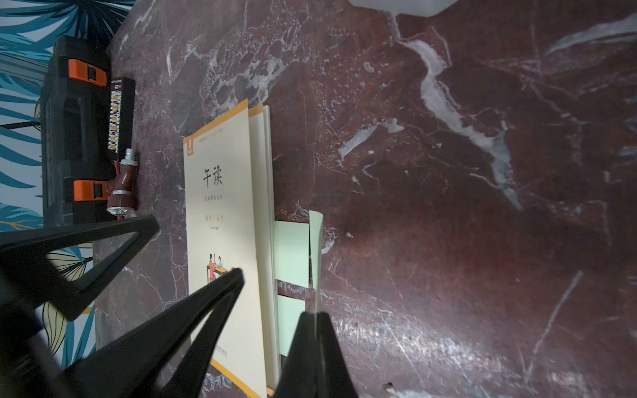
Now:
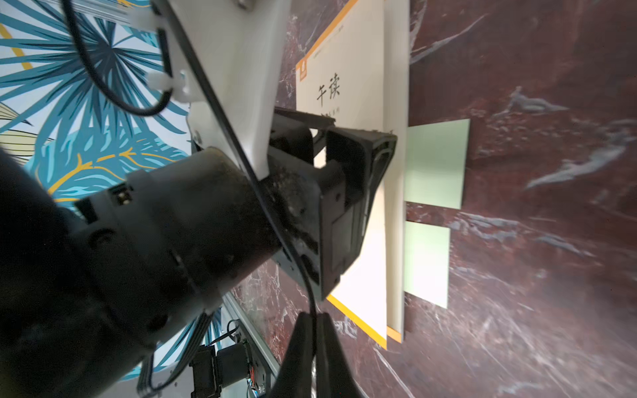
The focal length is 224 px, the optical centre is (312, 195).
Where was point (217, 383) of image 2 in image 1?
out of view
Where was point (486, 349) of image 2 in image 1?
hidden
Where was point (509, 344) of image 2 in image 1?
hidden
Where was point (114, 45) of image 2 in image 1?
out of view
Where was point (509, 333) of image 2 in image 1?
hidden
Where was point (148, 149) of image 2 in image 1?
out of view
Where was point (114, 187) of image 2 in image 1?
moved
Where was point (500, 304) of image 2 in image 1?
hidden
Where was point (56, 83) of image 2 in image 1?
out of view
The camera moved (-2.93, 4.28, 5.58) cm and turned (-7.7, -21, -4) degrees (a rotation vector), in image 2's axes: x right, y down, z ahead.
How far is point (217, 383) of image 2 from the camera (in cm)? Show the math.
Match in image 1: out of view, so can't triangulate
Depth by eye ~ 42.2 cm
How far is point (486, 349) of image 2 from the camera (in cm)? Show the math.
Match in image 1: hidden, so can't triangulate
Depth by eye ~ 13.3 cm
